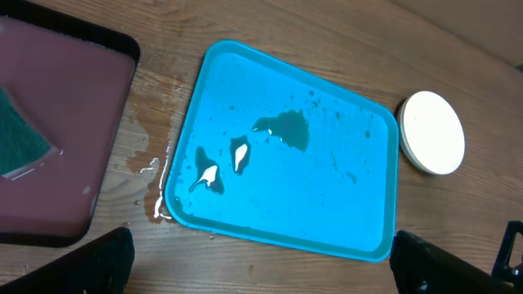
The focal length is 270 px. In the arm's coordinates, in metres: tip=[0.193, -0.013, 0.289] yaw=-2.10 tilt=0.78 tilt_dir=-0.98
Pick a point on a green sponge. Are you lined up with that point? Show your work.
Green sponge: at (15, 131)
Where the gripper would land, going straight down: (174, 217)
Offset right in the image ≈ -0.177 m
Offset up in the image ≈ 0.091 m
Image right, in the arm's axes = (cos(yaw), sin(yaw)) = (cos(-2.10), sin(-2.10)) = (-0.505, -0.863)
Image up, in the arm's axes = (-sin(yaw), cos(yaw)) = (0.863, -0.505)
Move = offset right × image right + offset up × image up = -0.177 × (-0.505, -0.863) + 0.091 × (0.863, -0.505) = (0.168, 0.107) m
Goal = tip + move = (0.193, -0.013) + (0.168, 0.107) = (0.361, 0.094) m
Distance to move = √(0.168² + 0.107²) = 0.199 m
Lined up (within 0.02 m)? 0.199 ≥ 0.02, so no
